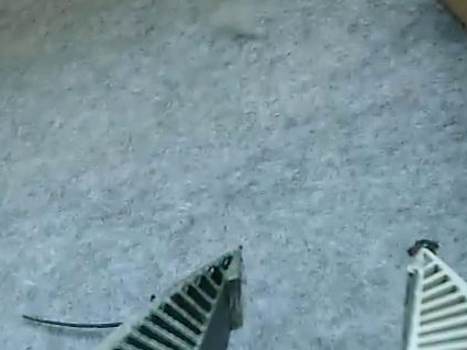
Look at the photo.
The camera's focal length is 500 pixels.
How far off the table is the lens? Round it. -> 0.19 m
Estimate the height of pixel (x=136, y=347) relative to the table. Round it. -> 0.10 m
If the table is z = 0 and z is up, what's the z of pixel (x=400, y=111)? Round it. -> 0.00 m
